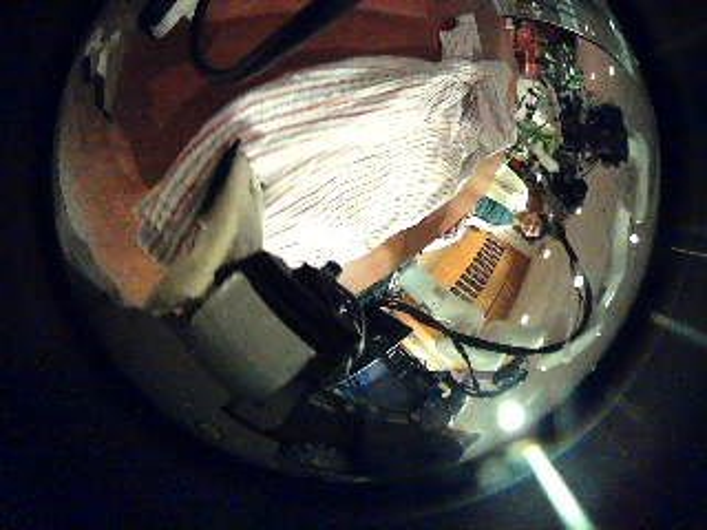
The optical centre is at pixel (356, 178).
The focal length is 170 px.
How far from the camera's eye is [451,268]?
14.051 ft

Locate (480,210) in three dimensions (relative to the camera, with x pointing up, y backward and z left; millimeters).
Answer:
(-235, -1035, -912)

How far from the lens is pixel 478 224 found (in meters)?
1.13

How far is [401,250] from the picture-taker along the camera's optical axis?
28.4cm

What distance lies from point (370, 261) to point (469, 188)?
1.165 ft

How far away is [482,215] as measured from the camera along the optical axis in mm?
1048

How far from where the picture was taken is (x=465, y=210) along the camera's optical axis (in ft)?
1.58

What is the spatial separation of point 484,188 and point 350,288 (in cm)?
65.3

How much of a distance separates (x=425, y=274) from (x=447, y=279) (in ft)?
16.82

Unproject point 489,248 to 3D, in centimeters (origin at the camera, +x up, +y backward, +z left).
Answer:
(-233.2, -436.2, -445.9)

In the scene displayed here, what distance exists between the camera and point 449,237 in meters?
0.84

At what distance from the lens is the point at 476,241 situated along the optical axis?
4.66 meters

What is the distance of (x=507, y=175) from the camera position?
3.005 feet

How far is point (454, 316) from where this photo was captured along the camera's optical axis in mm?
334

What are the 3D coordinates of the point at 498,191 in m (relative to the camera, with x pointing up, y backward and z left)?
(-0.083, -0.914, -0.966)
